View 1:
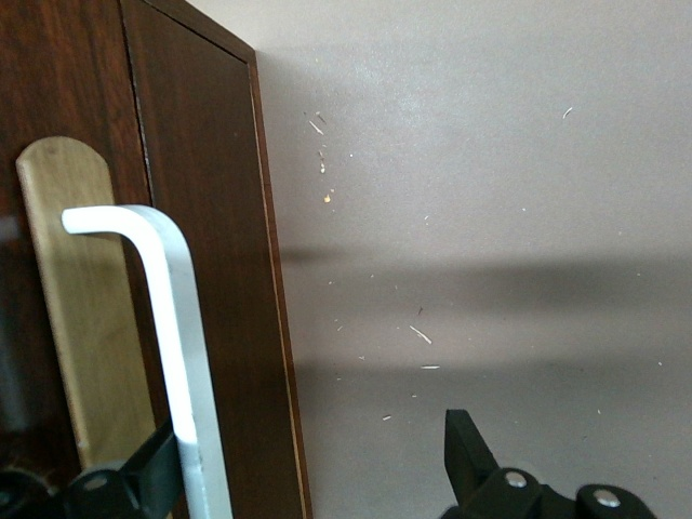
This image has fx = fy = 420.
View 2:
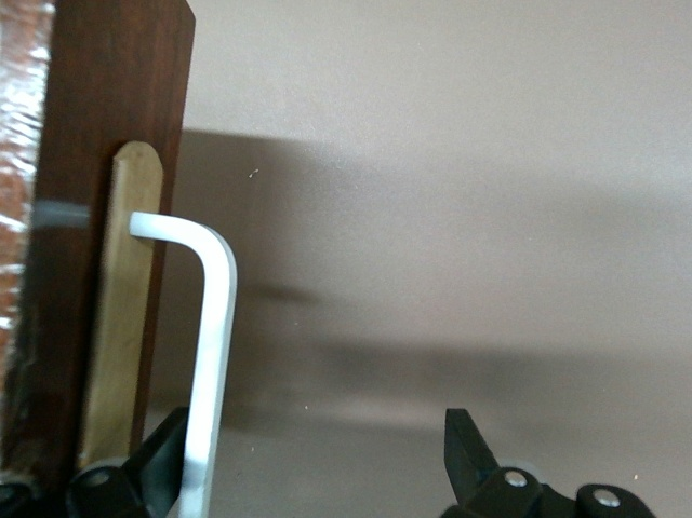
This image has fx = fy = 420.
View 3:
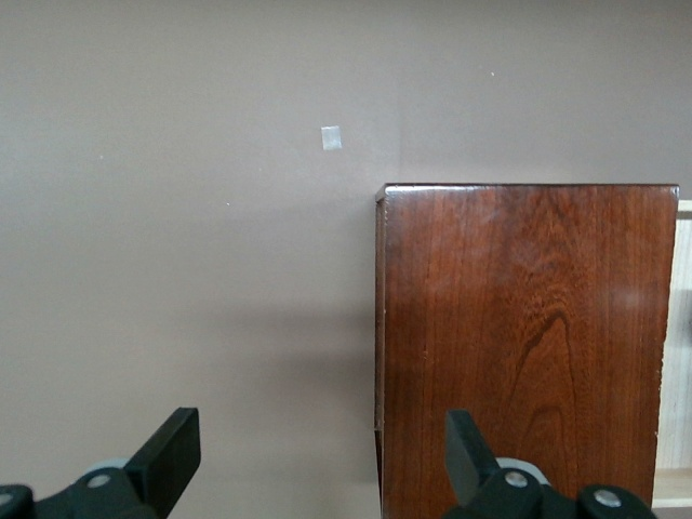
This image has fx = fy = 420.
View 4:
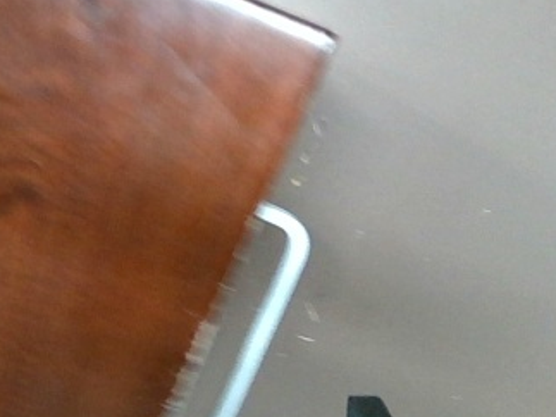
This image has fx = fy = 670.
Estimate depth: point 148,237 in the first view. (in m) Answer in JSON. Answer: {"estimate_m": 0.119}
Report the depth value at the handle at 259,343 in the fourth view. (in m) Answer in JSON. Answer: {"estimate_m": 0.531}
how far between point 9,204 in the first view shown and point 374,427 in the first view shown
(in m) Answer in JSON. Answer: {"estimate_m": 0.240}
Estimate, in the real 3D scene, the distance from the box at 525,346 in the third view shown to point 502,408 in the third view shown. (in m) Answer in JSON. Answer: {"estimate_m": 0.061}
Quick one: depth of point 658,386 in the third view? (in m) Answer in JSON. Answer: {"estimate_m": 0.380}
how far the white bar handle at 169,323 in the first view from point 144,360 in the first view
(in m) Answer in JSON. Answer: {"estimate_m": 0.042}
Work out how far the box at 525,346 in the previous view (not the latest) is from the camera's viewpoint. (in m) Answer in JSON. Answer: {"estimate_m": 0.378}
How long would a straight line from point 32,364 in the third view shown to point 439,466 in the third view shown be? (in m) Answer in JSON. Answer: {"estimate_m": 0.585}
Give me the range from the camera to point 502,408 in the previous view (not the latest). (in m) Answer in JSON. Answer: {"estimate_m": 0.385}
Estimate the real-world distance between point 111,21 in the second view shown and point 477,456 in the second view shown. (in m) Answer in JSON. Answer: {"estimate_m": 0.154}
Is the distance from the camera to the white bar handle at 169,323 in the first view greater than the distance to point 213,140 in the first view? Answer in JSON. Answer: {"estimate": false}
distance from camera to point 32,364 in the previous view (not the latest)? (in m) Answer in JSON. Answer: {"estimate_m": 0.602}
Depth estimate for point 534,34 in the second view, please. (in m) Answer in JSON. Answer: {"estimate_m": 0.254}
